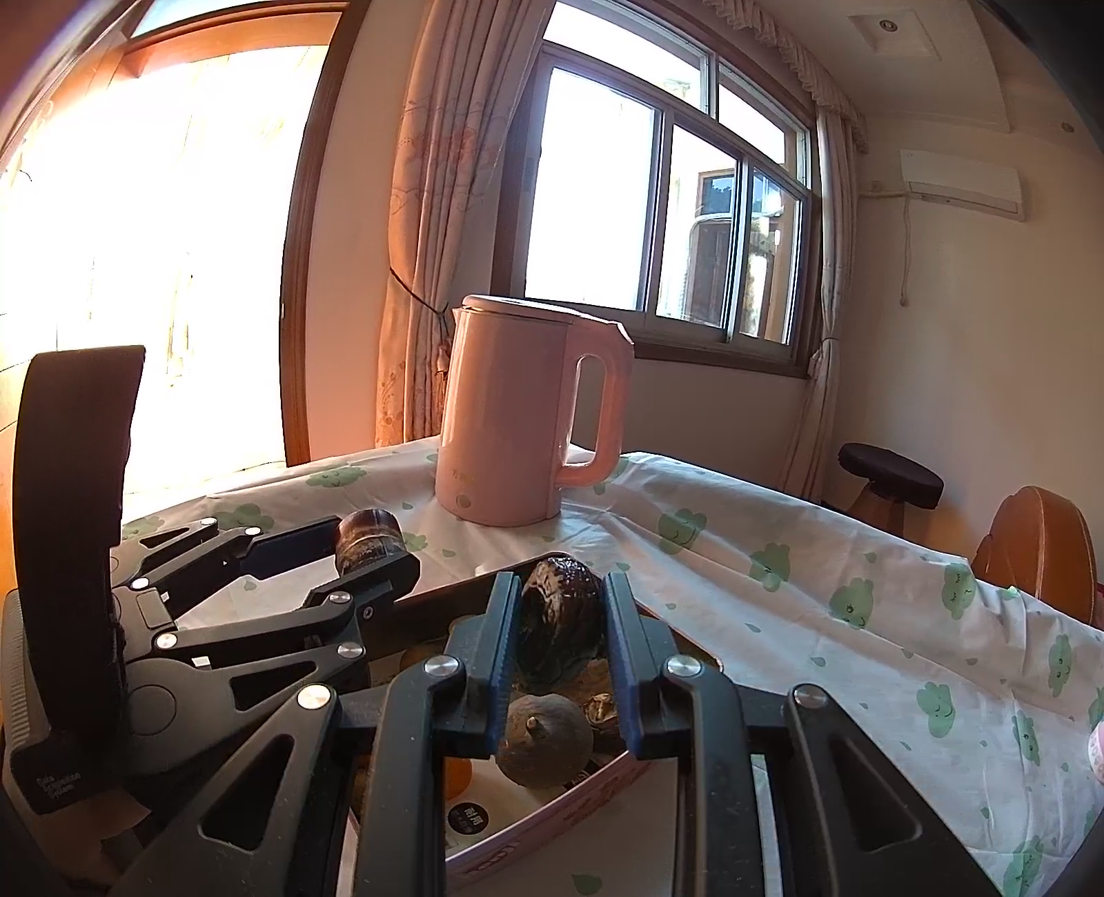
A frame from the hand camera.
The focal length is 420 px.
If a function returns true when its first argument is nearer the camera, does `check(the pink electric kettle, the wrinkly dark brown fruit located at (561, 637))` return true?
1. no
2. yes
Answer:
1.
Does reaching the pink electric kettle with the camera take a longer move than reaching the wrinkly dark brown fruit located at (561, 637)?
1. no
2. yes
Answer:
2.
Once the picture is rotated 180 degrees, which would have the larger top-origin y pixel value, the pink electric kettle or the wrinkly dark brown fruit located at (561, 637)?
1. the wrinkly dark brown fruit
2. the pink electric kettle
Answer:
2.
